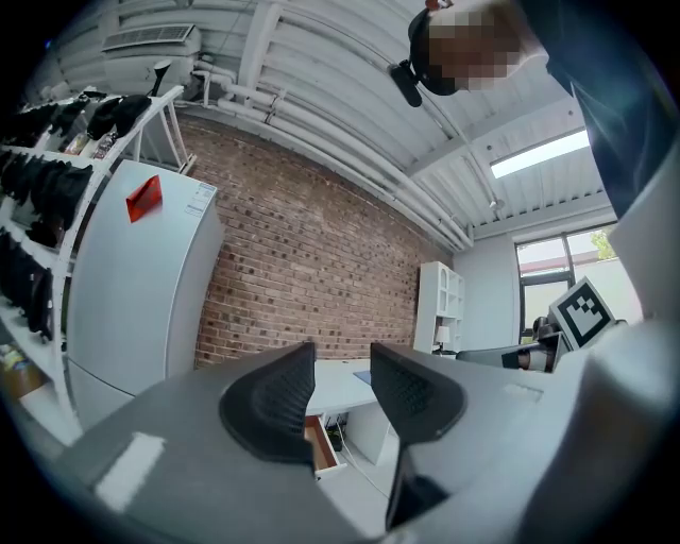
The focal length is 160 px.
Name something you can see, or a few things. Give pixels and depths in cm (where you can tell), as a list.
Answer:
- drawer (320, 445)
- desk (338, 386): 76.7 cm

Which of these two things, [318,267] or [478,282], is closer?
[318,267]

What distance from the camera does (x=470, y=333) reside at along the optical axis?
2.02 metres

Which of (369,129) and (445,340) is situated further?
(445,340)

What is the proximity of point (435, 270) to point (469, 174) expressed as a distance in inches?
50.73

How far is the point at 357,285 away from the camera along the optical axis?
1466 millimetres

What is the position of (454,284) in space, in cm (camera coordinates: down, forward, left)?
(23.5, 197.1, -157.1)

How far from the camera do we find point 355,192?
5.288 feet

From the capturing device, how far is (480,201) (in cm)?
182.2

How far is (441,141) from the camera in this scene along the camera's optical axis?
122.8 cm

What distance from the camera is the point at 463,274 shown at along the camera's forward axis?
2388 millimetres

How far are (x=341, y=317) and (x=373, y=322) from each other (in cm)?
37.7

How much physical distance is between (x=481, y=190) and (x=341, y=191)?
1937mm

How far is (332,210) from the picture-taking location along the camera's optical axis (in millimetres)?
1427

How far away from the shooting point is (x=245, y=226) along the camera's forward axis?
1027 mm

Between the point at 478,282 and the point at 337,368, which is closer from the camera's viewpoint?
the point at 337,368

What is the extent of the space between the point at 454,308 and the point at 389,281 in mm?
1130

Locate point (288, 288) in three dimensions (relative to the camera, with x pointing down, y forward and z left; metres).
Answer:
(0.155, 1.139, 0.394)
